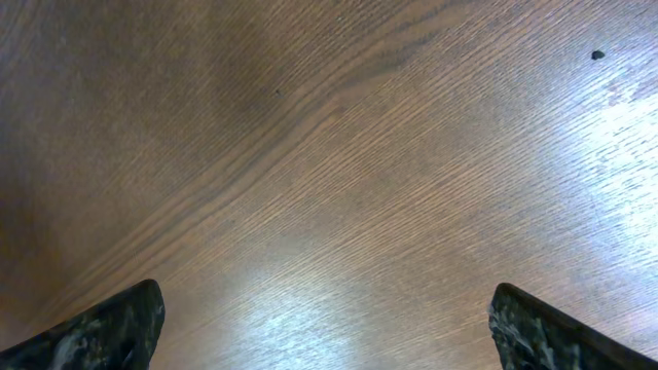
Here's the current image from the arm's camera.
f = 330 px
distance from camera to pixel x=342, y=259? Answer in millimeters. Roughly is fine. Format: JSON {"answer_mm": 242}
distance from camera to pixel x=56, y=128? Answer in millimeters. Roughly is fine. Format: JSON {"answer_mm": 247}
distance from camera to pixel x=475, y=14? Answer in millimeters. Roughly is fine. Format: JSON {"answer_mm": 167}
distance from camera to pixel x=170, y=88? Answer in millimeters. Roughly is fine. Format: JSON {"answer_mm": 216}
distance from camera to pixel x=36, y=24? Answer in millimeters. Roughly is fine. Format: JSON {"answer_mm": 216}
